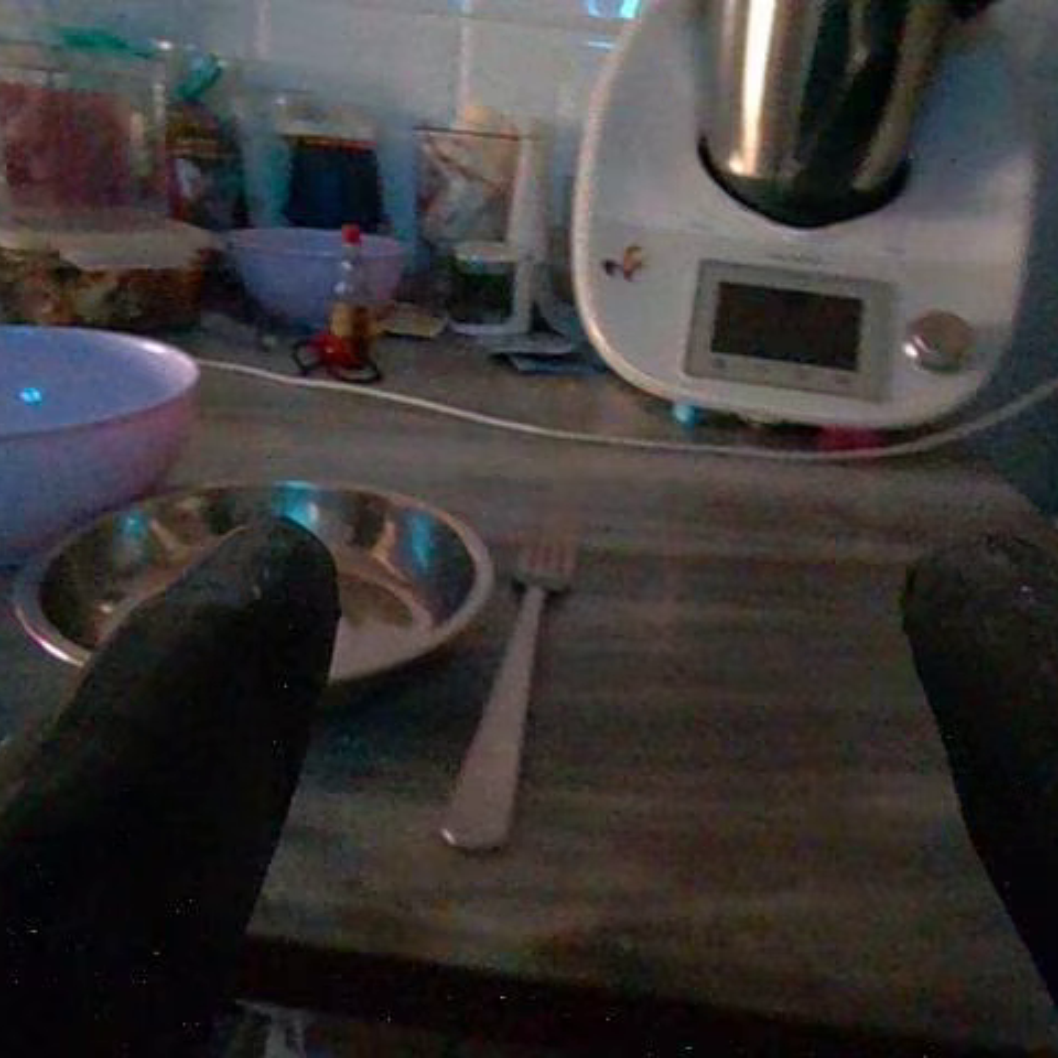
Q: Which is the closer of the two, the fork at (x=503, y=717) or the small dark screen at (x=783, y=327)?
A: The fork.
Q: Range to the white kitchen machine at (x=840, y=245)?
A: 56.0 centimeters.
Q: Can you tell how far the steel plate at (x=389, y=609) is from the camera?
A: 29.7 centimeters.
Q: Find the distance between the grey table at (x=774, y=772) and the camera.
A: 24.5 centimeters.
